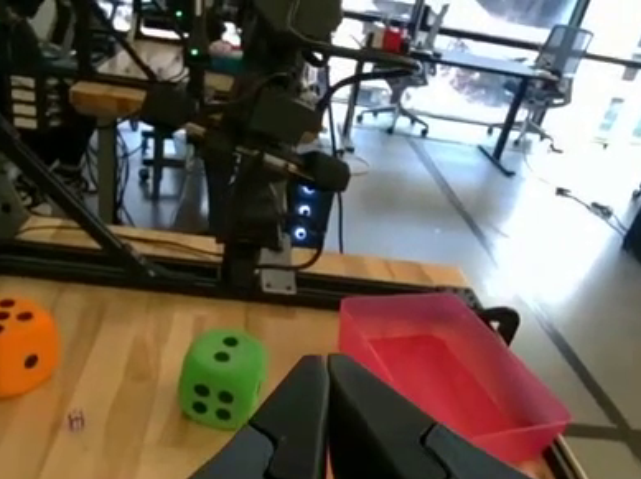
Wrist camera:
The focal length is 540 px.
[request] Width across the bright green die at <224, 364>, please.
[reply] 81 mm
